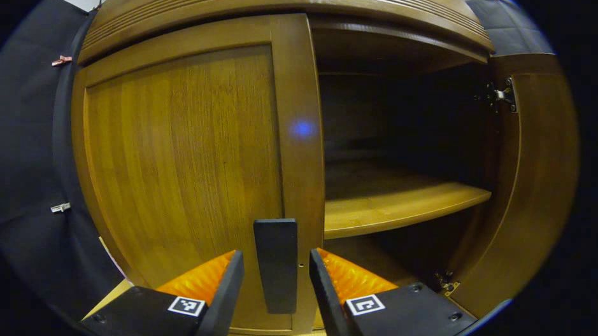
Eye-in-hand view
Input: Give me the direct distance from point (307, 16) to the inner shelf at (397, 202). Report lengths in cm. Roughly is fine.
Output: Around 25 centimetres, point to point.
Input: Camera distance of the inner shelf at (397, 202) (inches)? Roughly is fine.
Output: Approximately 9 inches.
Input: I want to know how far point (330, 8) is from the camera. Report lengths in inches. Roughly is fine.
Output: About 5 inches.
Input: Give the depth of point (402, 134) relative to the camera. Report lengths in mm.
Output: The depth is 457 millimetres.
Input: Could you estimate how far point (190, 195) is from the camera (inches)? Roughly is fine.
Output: 6 inches or so.
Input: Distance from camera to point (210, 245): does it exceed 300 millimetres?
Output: No.
